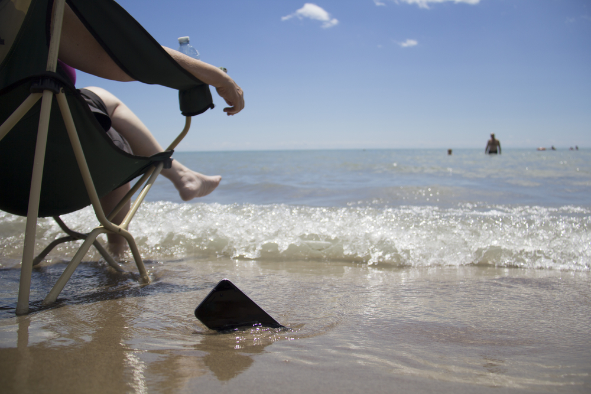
The camera depth at the spot at pixel 23,64 is 61.5cm.
Along the camera's viewing axis, the black smartphone @ 231,309 is 61.1cm out.
The Euclidean distance from the spot at pixel 1,193 to the black smartphone @ 231,309 measures 42.5cm.
The straight-line distance between the spot at pixel 49,201 and the spot at pixel 10,43 is 25.5cm.
The distance between the camera and the spot at pixel 1,193 comes out to 73.5cm.
The camera sees the spot at pixel 10,43 at a depth of 61.1cm.
